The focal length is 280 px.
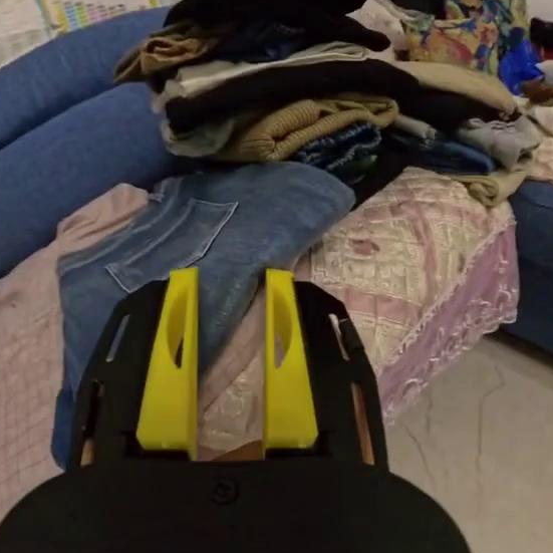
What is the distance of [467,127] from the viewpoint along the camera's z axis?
44.9 cm

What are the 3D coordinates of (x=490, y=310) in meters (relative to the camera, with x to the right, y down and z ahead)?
(0.467, 0.073, 0.518)

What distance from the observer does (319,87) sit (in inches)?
14.08

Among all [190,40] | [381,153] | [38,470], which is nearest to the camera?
[38,470]

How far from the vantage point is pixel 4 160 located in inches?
22.05

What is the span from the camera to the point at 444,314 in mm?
411

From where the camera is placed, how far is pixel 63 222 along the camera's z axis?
0.665m

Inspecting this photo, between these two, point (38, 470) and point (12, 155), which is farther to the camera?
point (12, 155)

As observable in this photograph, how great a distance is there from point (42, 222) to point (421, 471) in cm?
133.3

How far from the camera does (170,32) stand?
31.1cm

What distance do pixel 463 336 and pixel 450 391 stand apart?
46.7cm

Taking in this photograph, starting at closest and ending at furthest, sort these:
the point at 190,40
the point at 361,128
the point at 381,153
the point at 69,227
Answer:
the point at 190,40
the point at 361,128
the point at 381,153
the point at 69,227

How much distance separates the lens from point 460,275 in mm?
419

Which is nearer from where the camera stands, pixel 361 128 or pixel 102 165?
pixel 361 128

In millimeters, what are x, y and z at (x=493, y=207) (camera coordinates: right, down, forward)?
(438, -135, 467)

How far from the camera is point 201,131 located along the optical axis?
0.383 metres

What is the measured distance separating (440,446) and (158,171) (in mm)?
1230

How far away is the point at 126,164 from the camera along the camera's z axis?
73.3 centimetres

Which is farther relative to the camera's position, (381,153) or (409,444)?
(409,444)

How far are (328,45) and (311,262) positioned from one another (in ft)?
1.088

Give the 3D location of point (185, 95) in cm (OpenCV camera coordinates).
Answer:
(-11.6, -24.0, 31.6)

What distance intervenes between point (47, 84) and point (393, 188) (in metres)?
1.055

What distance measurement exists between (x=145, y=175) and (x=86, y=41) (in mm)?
570
